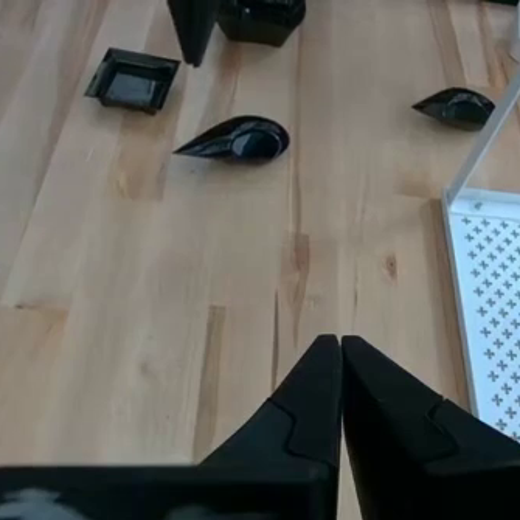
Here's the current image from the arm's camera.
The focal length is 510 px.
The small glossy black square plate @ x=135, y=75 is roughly 6.1 centimetres across.
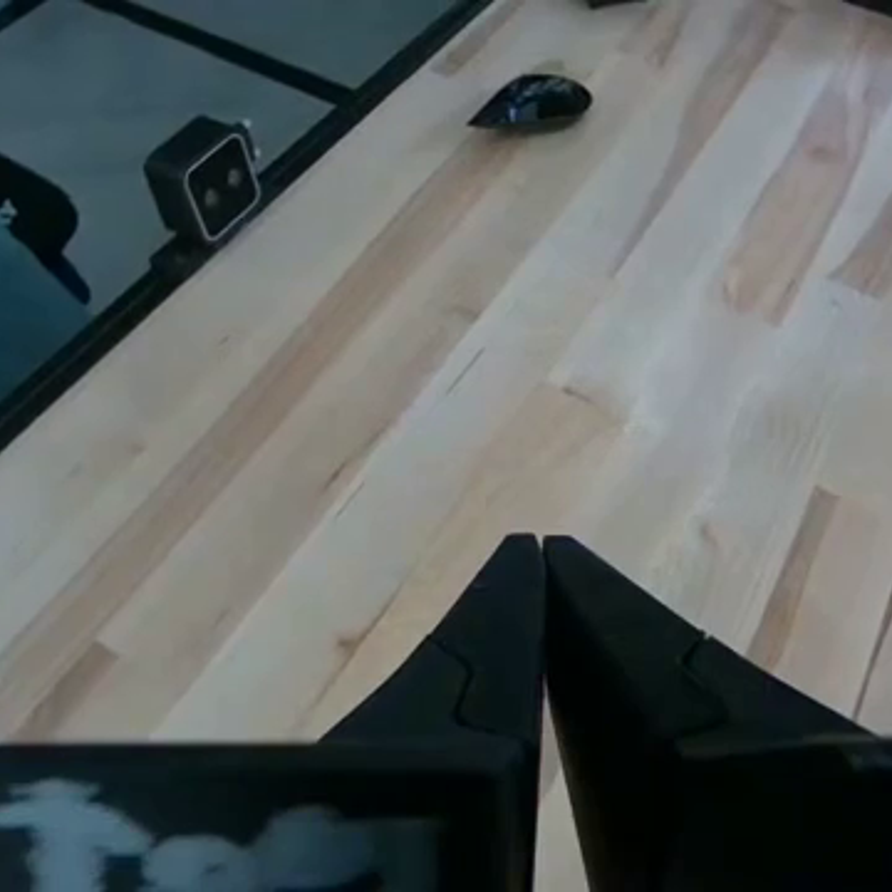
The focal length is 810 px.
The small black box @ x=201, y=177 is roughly 5.3 centimetres across.
